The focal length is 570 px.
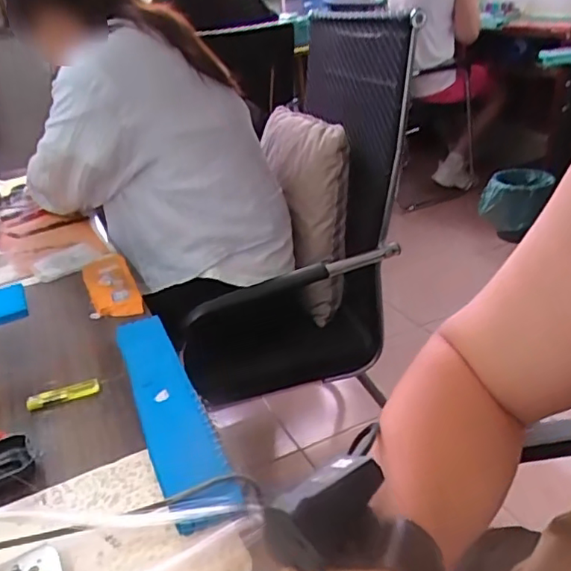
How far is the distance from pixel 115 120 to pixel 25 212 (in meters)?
0.357

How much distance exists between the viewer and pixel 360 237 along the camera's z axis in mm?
1331

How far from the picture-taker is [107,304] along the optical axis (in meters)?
0.788

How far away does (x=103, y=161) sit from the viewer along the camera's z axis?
0.912m

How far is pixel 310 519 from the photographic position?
0.290 metres

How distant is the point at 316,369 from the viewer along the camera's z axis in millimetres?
1097

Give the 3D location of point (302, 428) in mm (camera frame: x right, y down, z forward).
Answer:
(52, 439, 1753)

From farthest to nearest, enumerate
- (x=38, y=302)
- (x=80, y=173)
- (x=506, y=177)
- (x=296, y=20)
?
1. (x=506, y=177)
2. (x=296, y=20)
3. (x=80, y=173)
4. (x=38, y=302)

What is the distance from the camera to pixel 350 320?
3.657ft

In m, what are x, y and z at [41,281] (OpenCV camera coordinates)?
(-0.377, -0.006, 0.875)

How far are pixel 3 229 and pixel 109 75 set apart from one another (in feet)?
1.409

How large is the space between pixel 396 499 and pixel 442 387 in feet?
0.275

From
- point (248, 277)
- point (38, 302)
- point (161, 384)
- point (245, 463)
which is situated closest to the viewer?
point (161, 384)

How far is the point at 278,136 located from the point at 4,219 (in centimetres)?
56.6

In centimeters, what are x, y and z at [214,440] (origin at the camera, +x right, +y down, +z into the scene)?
(-6.8, 14.8, 53.9)

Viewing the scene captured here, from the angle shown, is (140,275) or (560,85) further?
(560,85)

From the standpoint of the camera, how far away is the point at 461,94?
8.367ft

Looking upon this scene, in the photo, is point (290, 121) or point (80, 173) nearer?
point (80, 173)

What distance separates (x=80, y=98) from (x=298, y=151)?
447 mm

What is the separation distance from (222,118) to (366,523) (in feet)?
2.747

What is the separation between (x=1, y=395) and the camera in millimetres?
654

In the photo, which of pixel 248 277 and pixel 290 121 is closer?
pixel 248 277

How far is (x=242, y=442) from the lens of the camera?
1.433 m
